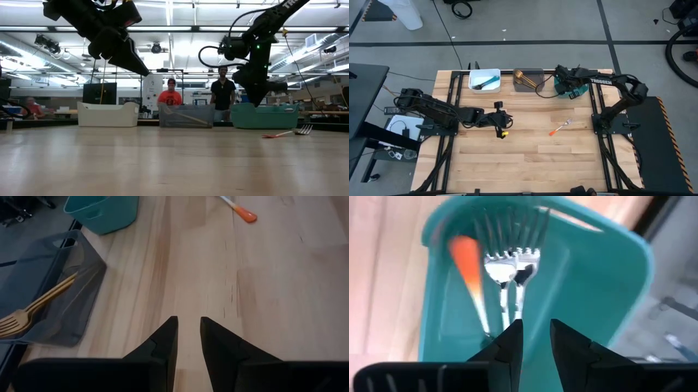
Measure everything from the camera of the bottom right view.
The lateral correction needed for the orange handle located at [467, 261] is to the left.
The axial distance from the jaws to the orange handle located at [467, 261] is 4.4 cm.
